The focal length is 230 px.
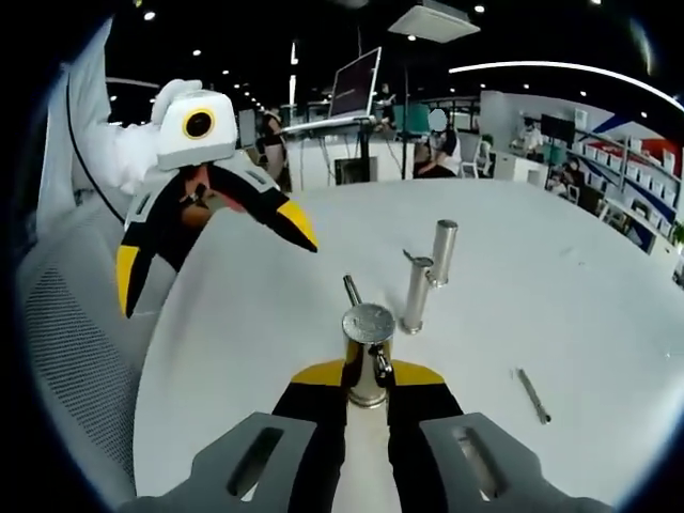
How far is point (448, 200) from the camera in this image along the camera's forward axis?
1.476ft

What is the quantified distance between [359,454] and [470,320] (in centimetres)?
14.2

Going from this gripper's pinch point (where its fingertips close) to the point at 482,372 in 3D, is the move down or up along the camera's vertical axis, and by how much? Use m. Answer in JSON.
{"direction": "down", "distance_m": 0.020}

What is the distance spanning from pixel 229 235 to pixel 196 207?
0.430 m

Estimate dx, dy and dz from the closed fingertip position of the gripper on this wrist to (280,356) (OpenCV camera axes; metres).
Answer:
(-0.061, 0.010, 0.028)

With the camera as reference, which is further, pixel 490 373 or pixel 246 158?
pixel 246 158

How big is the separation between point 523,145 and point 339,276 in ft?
15.366

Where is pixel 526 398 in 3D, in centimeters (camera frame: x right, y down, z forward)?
(12.3, 9.9, 10.5)

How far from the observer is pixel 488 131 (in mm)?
3818

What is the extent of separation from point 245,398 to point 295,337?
0.213 feet

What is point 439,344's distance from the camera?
0.159 metres

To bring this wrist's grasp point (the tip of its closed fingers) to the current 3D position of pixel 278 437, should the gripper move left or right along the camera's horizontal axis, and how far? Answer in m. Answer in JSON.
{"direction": "left", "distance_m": 0.026}

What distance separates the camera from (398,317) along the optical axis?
0.186m

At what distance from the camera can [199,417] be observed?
100 millimetres

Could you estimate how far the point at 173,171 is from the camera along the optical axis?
0.139 meters

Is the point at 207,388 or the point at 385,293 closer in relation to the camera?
the point at 207,388

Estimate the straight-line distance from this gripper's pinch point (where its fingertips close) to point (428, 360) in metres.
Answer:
0.055

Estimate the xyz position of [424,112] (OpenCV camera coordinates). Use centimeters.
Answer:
(53.9, -116.1, 143.8)

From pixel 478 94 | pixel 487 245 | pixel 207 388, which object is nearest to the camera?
pixel 207 388

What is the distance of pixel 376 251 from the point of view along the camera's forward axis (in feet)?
0.907

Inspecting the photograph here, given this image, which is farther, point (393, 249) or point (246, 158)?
point (393, 249)

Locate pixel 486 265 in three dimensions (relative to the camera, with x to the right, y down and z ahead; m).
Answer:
(0.160, 0.005, 0.245)

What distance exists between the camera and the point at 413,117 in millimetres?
1495

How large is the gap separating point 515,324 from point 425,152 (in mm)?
2394

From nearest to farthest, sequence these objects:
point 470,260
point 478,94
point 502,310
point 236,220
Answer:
point 502,310 → point 470,260 → point 236,220 → point 478,94

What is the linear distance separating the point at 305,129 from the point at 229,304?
0.507 metres

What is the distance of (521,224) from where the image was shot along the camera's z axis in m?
0.356
